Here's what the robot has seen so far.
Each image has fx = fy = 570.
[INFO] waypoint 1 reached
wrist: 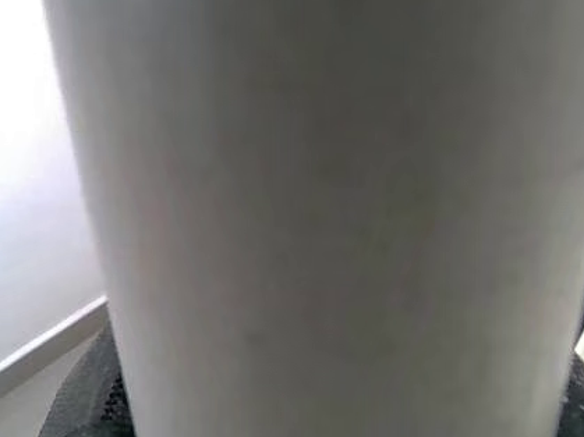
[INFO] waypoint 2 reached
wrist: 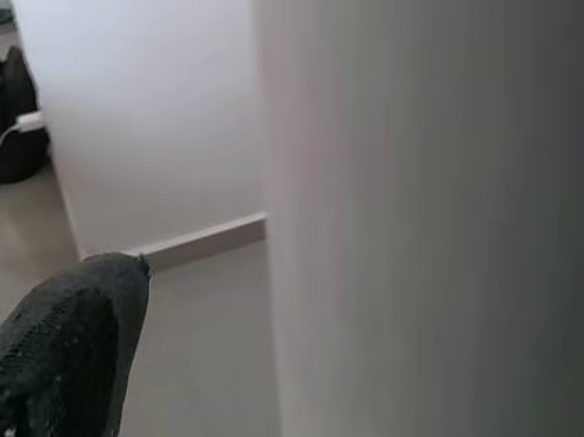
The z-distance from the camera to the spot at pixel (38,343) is 7 cm.
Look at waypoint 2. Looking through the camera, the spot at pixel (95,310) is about 8 cm away.
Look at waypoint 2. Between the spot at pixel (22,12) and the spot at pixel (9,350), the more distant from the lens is the spot at pixel (22,12).
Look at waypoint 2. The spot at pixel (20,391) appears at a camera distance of 6 cm.
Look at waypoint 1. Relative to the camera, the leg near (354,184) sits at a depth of 5 cm.
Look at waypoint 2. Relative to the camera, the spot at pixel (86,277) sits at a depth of 8 cm.
